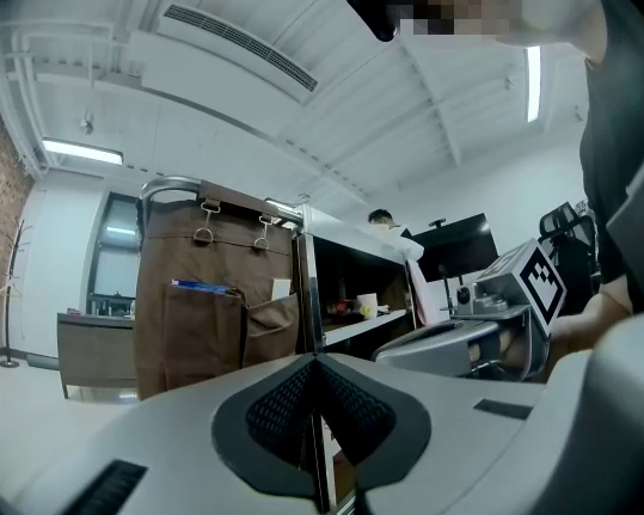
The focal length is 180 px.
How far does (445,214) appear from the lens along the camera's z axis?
3092 millimetres

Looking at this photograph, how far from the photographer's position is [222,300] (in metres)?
0.226

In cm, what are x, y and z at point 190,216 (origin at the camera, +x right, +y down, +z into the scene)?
(-21.4, -6.8, 25.3)

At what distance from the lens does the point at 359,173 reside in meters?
3.162

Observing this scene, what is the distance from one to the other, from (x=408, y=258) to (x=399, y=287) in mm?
165

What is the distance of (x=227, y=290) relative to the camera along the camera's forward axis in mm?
249

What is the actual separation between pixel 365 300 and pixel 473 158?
12.601ft

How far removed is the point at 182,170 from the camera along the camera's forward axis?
2157 mm

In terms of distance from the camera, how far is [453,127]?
6.438ft

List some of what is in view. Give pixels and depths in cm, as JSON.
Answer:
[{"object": "organizer", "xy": [206, 317], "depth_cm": 21.3}]

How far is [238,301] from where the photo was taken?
0.773 feet

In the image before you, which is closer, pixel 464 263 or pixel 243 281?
pixel 243 281

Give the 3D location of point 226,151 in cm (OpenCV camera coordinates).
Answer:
(-127.4, -144.2, 206.2)

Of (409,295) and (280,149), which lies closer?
(409,295)

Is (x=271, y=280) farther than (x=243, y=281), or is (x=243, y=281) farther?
(x=271, y=280)

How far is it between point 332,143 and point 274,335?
284.3 centimetres

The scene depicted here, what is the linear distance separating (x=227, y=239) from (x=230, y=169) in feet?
9.085

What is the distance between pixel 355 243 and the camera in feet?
1.822
